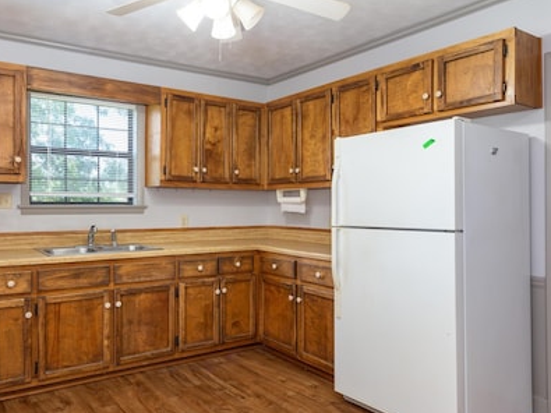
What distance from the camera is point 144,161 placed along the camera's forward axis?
406cm

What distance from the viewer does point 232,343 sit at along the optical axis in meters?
3.95

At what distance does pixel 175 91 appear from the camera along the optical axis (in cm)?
395

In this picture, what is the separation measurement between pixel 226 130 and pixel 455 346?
260 cm

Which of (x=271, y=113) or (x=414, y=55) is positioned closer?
(x=414, y=55)

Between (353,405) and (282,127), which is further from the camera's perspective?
(282,127)

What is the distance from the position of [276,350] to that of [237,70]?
2537 mm

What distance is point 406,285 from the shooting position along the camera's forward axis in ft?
9.06

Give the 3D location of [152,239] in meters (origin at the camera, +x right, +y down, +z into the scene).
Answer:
(-1.08, 0.29, 4.10)

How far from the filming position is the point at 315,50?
3962mm

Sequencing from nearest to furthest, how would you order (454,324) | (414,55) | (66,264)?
(454,324), (66,264), (414,55)

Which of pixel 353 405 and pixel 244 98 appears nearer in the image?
pixel 353 405

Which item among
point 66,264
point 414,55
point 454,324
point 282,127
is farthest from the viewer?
point 282,127

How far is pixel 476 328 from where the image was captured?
2.65 m

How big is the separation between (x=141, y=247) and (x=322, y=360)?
1636 millimetres

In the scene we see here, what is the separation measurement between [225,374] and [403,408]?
4.18ft

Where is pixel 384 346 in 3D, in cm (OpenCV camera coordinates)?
(60, 79, 289)

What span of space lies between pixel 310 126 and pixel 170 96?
121 centimetres

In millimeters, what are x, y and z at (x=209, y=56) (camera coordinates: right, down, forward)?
(-569, -1295, 4007)

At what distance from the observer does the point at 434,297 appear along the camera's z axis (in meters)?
2.64

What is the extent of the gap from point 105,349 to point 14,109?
1.80 m

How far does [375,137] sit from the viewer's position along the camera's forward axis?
9.50ft

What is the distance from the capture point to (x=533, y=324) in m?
3.07
